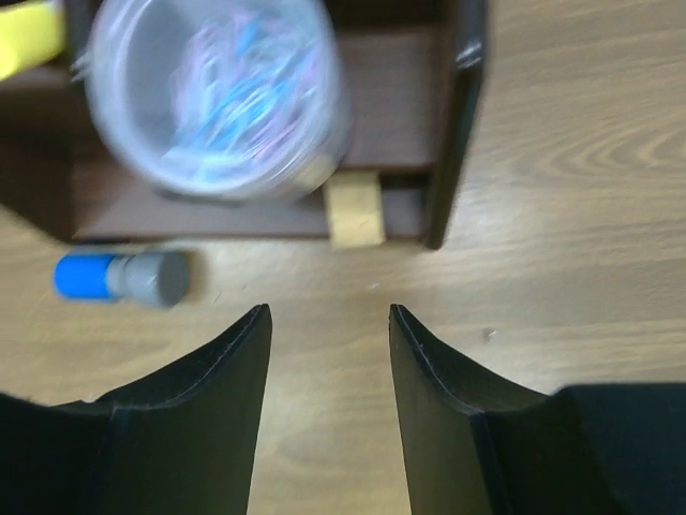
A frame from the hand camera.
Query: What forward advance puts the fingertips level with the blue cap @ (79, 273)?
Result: 6.0cm
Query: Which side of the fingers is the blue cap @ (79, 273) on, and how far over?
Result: 13.7cm left
